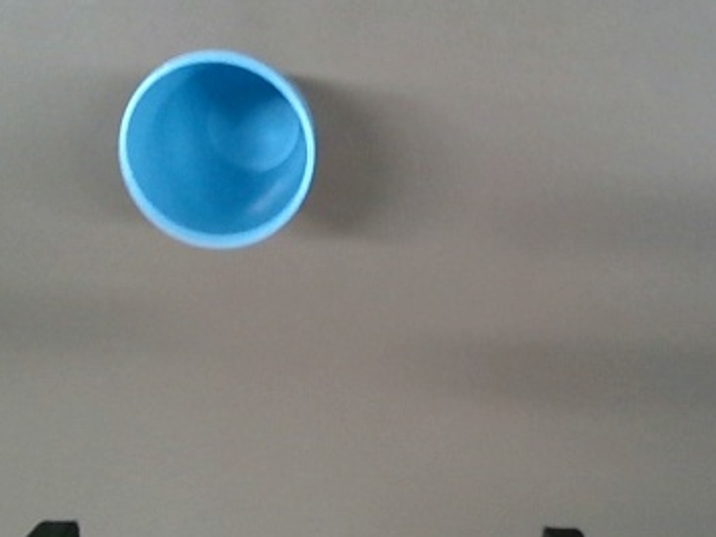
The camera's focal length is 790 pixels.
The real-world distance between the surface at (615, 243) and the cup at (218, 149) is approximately 222 mm.
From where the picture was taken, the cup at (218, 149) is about 424 mm away.
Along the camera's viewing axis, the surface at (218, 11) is 404 mm out.
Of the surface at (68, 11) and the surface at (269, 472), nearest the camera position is the surface at (68, 11).
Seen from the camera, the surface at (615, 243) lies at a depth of 429 mm.
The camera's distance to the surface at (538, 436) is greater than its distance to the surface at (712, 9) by 70 mm.
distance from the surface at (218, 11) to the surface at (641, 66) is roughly 220 mm
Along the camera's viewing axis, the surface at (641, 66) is 402 mm out.
